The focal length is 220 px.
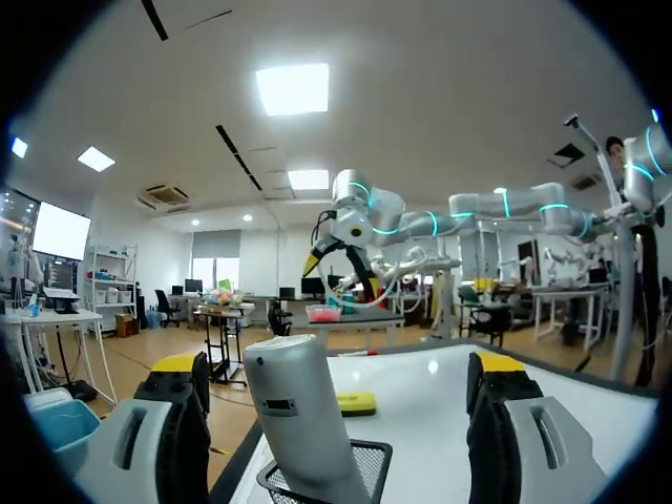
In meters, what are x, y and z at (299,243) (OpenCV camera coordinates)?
(-0.978, -0.400, 5.179)

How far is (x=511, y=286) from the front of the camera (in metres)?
3.119

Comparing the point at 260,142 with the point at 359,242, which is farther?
the point at 260,142

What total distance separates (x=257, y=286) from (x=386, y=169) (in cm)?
378.3

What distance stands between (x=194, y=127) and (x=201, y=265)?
397.2cm

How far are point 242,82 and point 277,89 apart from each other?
0.339 m

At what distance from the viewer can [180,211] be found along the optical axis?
3659mm

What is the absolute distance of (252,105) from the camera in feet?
5.268

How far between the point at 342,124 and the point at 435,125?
1.026 metres

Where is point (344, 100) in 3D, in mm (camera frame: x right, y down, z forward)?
(34, -1499, 1694)

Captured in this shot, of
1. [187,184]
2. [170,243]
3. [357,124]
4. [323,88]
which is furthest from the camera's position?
[170,243]

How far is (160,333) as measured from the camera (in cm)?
300.5

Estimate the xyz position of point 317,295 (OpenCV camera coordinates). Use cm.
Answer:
(-51.4, 77.4, 478.4)

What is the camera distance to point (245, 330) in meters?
4.474

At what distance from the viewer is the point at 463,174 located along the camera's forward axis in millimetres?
2979

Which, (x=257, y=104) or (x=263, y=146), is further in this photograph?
(x=263, y=146)

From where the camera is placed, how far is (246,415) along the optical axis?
1321mm

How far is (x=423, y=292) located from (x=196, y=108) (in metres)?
5.009

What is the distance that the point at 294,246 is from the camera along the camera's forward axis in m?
5.154

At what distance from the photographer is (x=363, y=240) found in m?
0.466

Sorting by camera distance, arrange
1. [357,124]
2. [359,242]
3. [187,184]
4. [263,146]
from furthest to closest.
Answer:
[187,184]
[263,146]
[357,124]
[359,242]

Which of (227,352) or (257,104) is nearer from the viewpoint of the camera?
(257,104)

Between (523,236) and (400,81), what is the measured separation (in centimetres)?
540.0
